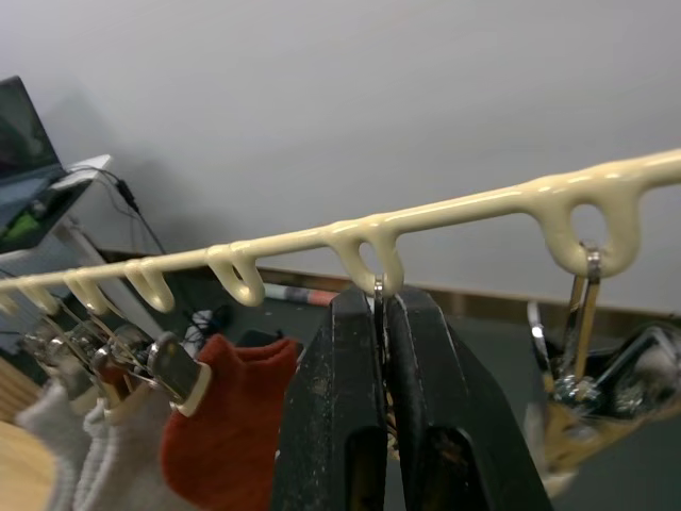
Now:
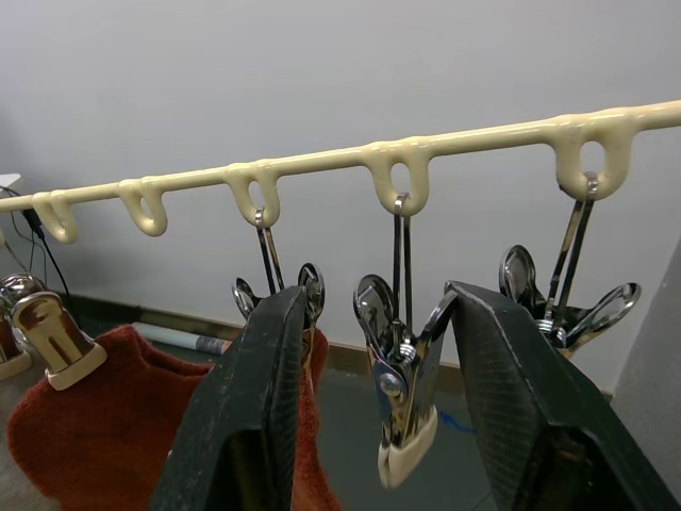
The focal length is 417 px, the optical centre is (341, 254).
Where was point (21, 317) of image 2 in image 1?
moved
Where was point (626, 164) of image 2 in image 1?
moved
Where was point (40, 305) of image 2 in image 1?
moved
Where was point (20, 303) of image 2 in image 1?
moved
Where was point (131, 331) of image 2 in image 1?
moved
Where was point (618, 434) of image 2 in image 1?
on the gripper
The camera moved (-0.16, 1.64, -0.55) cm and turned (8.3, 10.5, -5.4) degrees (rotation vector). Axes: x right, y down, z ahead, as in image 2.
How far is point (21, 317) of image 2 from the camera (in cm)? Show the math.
Match in image 1: it moved, so can't triangulate
Estimated depth ≈ 15.5 cm
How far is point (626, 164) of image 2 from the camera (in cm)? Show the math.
Match in image 1: it moved, so can't triangulate
Estimated depth ≈ 10.2 cm
